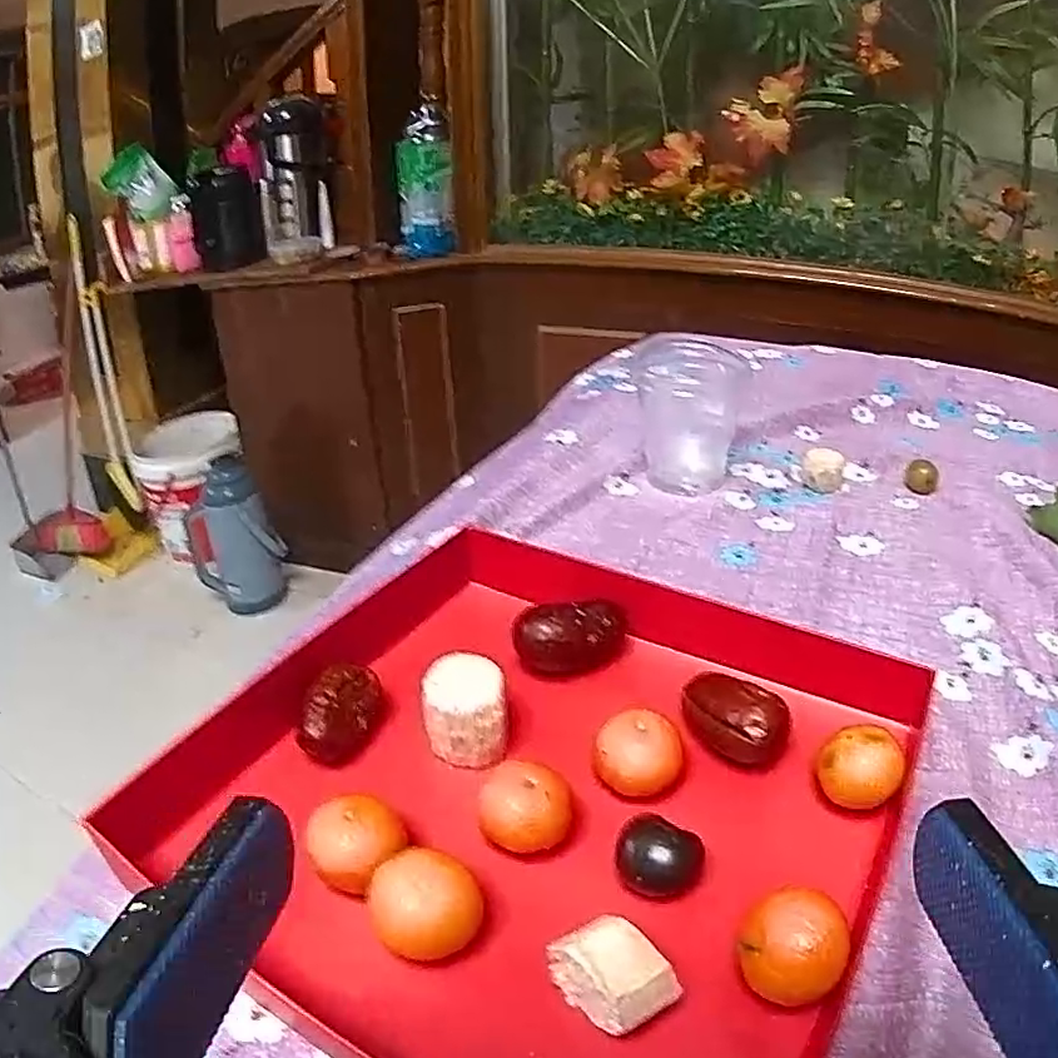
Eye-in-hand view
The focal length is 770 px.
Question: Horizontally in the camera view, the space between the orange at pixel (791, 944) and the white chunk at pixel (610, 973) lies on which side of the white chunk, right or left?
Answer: Right.

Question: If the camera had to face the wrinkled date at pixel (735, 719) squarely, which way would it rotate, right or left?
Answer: Right.

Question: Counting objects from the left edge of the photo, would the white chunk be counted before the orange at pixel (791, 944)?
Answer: Yes.

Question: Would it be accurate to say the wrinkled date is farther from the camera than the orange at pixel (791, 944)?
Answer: Yes.

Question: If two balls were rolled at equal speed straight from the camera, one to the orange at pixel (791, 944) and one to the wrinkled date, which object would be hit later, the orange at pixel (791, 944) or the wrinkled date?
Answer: The wrinkled date.

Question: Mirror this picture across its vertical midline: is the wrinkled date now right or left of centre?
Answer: Left.

